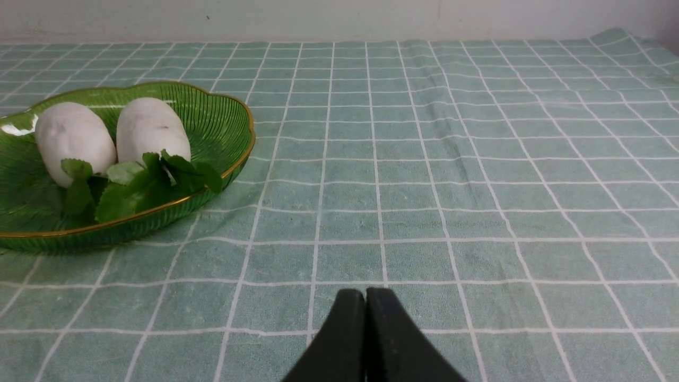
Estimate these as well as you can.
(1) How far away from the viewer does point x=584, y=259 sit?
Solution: Roughly 33.4 cm.
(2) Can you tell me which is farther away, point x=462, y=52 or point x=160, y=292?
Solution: Point x=462, y=52.
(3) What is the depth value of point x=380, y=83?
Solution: 59.8 cm or so.
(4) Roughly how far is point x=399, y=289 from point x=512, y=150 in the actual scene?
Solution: That's roughly 21.5 cm.
